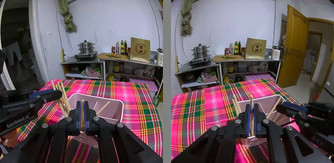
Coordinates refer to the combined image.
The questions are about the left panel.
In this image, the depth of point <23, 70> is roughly 91.7 inches.
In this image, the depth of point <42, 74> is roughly 46.9 inches.
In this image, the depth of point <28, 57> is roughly 94.4 inches.
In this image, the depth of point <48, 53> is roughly 41.6 inches.
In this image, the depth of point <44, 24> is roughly 33.5 inches.
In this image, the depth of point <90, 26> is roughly 47.4 inches.
